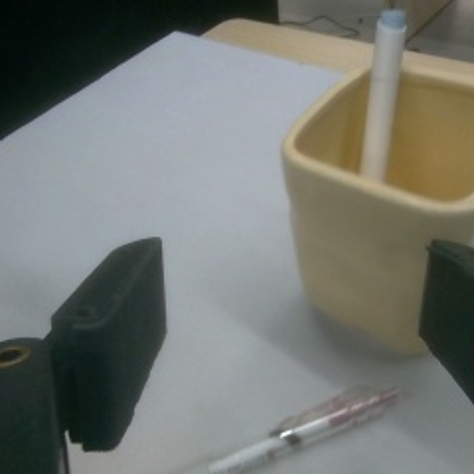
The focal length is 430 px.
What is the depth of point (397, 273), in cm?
16.9
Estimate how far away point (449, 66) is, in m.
0.427
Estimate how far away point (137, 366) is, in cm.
8.1
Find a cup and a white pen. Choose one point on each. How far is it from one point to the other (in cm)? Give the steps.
Cup: pixel (399, 228), depth ≈ 15.1 cm
White pen: pixel (382, 89), depth ≈ 19.0 cm
Difference in the image plane ≈ 6.3 cm
Depth difference = 19.0 − 15.1 = 3.9 cm
Total distance = √(difference in the image plane² + depth difference²) = √(6.3² + 3.9²) = 7.4 cm
